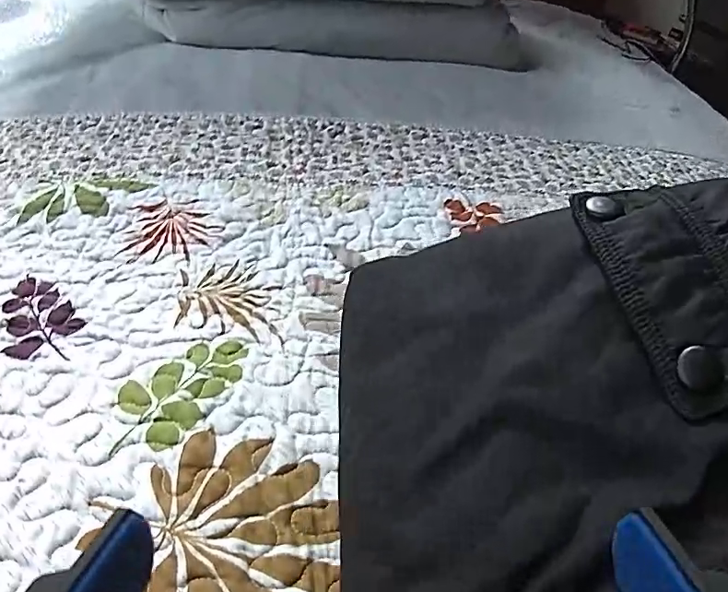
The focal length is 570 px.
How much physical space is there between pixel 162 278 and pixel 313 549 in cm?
24.5

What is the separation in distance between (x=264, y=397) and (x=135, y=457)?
8.8 centimetres

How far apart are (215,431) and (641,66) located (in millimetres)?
1269

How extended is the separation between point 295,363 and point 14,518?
0.663ft

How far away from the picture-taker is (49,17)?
0.796 metres

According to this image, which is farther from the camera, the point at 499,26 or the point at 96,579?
the point at 499,26

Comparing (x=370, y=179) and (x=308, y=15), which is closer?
(x=370, y=179)

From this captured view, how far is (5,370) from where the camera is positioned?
320 millimetres

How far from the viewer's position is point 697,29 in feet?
4.557

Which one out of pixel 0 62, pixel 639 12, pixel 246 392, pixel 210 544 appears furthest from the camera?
pixel 639 12

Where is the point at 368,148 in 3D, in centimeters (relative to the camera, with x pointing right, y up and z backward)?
(0.4, 16.4, -61.9)

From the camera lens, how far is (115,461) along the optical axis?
0.922ft

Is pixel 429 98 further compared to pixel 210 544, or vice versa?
pixel 429 98

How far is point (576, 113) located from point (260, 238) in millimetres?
560

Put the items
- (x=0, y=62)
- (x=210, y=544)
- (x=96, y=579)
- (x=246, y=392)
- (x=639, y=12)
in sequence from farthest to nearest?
(x=639, y=12) > (x=0, y=62) > (x=246, y=392) > (x=210, y=544) > (x=96, y=579)

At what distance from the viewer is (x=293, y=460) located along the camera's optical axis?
30.4cm

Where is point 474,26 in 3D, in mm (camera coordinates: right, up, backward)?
(172, 440, -835)

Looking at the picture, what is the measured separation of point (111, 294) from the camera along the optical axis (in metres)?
0.394

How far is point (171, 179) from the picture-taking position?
0.527 m

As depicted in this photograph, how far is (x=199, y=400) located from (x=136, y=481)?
6.7 cm

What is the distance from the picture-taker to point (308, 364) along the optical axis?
372 millimetres

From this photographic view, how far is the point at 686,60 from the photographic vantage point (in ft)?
4.801

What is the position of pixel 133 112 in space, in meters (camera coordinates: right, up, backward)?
(-0.283, 0.233, -0.639)
